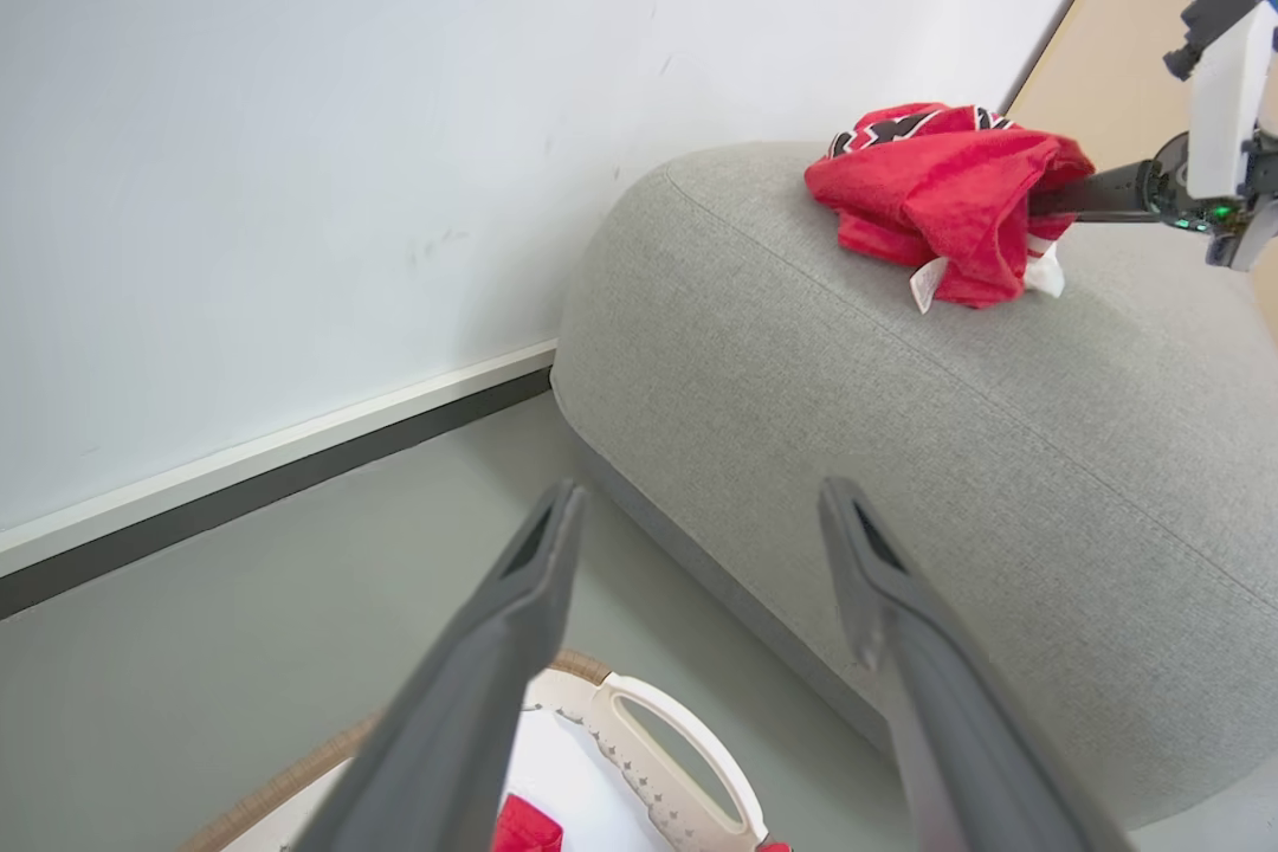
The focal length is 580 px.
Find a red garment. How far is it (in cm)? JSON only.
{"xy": [925, 197], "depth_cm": 32.6}
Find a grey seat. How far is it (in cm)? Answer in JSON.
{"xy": [1067, 433], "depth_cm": 31.5}
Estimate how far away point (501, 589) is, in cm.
8.0
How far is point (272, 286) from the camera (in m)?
0.378
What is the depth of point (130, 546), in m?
0.405
